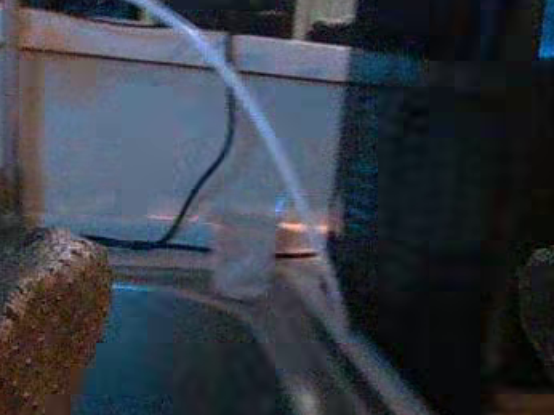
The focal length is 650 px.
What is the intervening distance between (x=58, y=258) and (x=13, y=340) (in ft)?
0.060

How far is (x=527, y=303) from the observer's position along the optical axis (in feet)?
0.327

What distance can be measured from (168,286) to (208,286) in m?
0.036

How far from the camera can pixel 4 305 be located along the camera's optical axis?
7.2 cm

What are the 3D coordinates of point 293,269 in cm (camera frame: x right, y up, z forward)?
(1.7, -6.1, 63.5)

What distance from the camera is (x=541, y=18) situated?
31.5 cm

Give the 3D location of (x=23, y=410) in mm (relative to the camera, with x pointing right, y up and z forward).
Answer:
(-28, -23, 71)

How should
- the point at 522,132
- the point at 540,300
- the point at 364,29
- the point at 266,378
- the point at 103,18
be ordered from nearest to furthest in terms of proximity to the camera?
the point at 540,300 → the point at 522,132 → the point at 266,378 → the point at 364,29 → the point at 103,18

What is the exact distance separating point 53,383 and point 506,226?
28.7 cm

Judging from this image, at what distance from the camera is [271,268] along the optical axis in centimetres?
57.4

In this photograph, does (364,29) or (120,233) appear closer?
(364,29)

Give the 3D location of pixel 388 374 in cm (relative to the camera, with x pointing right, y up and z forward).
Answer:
(7.5, -11.2, 43.4)

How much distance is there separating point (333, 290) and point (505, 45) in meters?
0.252

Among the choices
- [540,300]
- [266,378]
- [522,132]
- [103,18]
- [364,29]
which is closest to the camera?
[540,300]

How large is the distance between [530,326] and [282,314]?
0.435 meters

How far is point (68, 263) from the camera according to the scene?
0.285 feet

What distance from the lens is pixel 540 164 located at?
0.328 metres

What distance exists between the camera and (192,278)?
59.9cm

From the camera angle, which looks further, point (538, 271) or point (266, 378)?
point (266, 378)

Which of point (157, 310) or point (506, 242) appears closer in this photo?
point (506, 242)

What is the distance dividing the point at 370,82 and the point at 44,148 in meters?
0.330

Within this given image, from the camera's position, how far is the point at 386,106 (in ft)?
1.507

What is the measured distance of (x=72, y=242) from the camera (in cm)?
9.2
